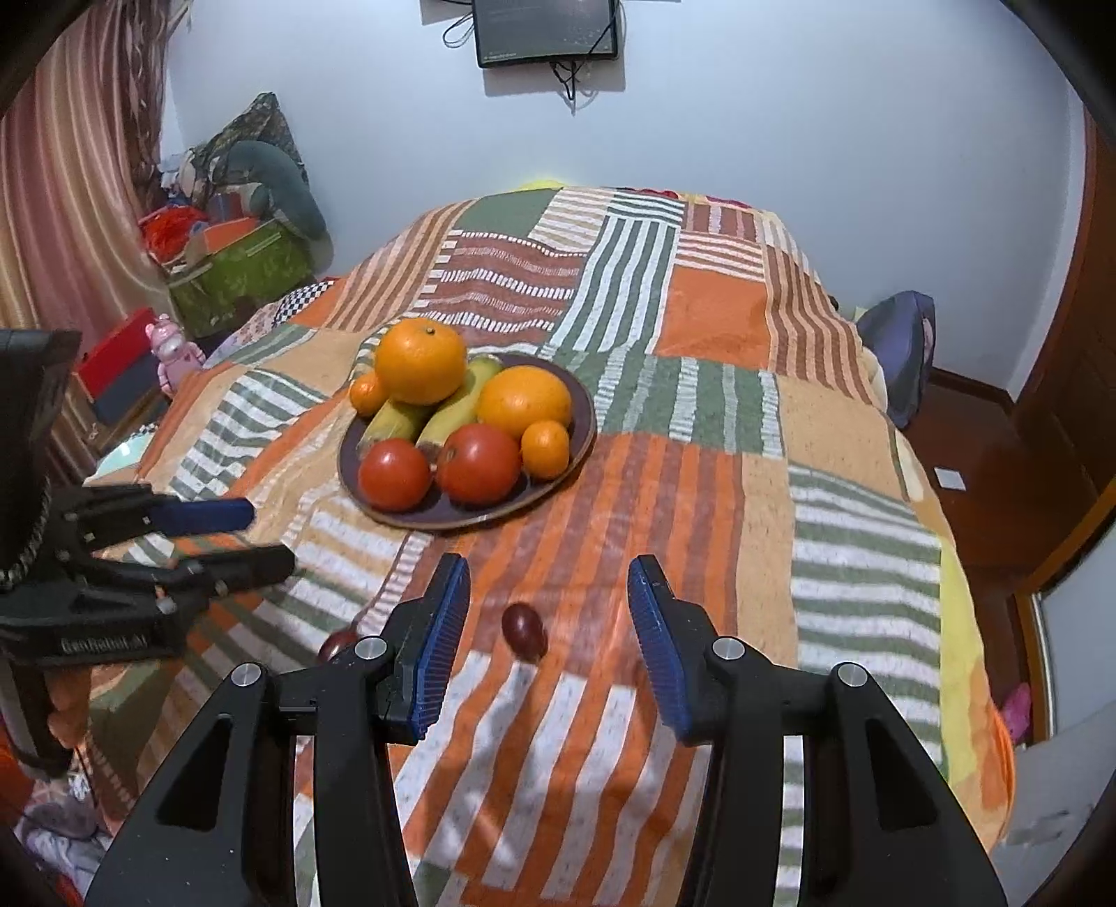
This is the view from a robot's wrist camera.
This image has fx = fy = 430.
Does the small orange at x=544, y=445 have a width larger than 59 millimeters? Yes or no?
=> no
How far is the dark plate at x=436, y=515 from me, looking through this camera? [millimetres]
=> 259 millimeters
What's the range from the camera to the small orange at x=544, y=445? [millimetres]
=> 250 millimeters
